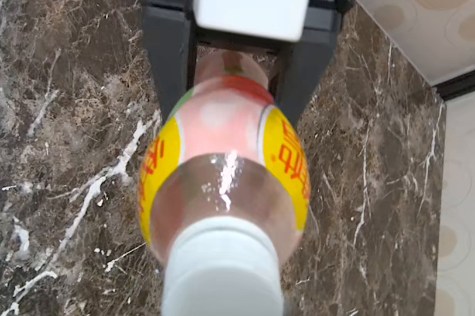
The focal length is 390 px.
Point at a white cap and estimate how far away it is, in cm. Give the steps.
Position in the image: (224, 301)
Endpoints: (164, 290), (281, 290)
Size in pixels = 281 - 164 = 117 px
True size ~ 2.8 cm
Distance = focal length * true size / size in pixels = 390 * 2.8 / 117 = 9.3 cm
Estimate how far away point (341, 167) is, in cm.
56.9
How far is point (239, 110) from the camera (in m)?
0.131
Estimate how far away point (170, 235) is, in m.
0.116
